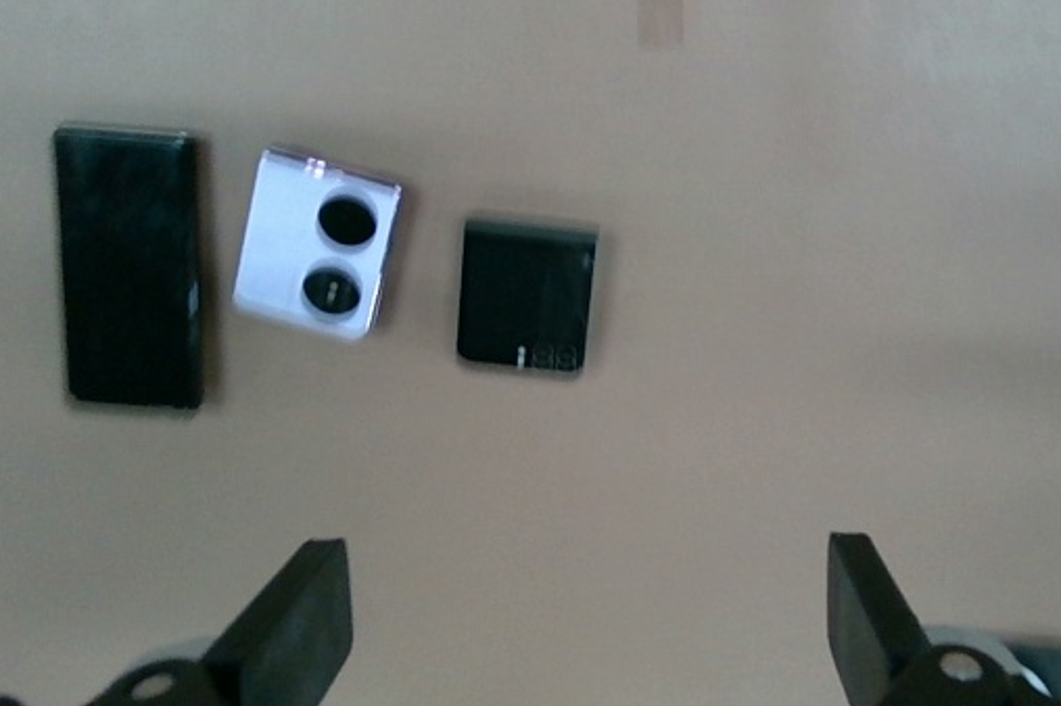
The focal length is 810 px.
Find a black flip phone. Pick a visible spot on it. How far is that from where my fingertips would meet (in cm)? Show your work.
Where the fingertips would meet: pixel (592, 551), depth ~ 16.4 cm
Black flip phone: pixel (128, 216), depth ~ 43.0 cm
Forward = object depth - fingertip depth = 43.0 - 16.4 = 26.6 cm
Right of the fingertips ~ -26.5 cm
Down from the fingertips ~ -7.8 cm
Total distance = sqrt(forward**2 + right**2 + down**2) = sqrt(26.6**2 + (-26.5)**2 + (-7.8)**2) = 38.3 cm
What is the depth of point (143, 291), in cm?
44.0
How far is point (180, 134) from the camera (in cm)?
42.4
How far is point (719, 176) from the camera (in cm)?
43.9
